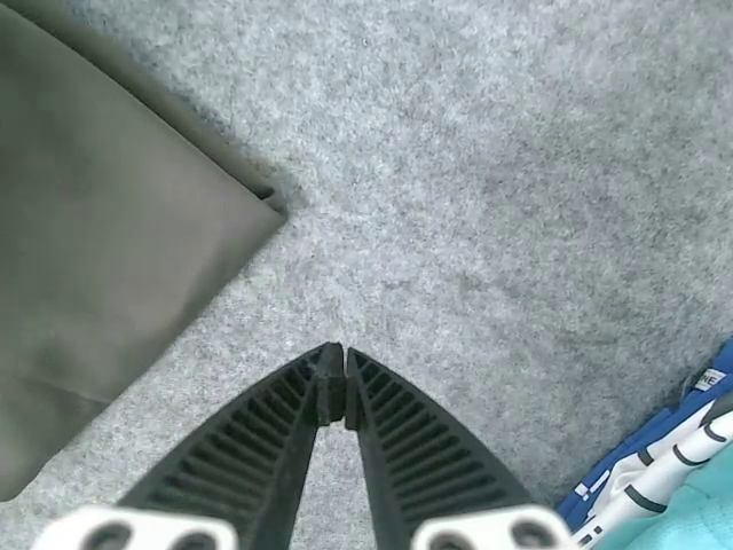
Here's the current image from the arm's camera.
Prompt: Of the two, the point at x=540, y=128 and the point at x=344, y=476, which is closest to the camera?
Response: The point at x=540, y=128.

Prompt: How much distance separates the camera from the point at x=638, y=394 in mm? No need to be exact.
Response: 226 millimetres.

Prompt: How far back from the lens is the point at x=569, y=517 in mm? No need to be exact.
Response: 229 millimetres.

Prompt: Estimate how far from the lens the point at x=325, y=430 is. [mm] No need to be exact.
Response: 228 millimetres.

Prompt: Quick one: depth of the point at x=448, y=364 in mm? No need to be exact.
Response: 220 millimetres.

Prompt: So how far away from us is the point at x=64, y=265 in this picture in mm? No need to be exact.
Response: 204 millimetres.

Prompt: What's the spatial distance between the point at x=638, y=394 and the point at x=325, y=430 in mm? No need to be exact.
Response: 137 millimetres.

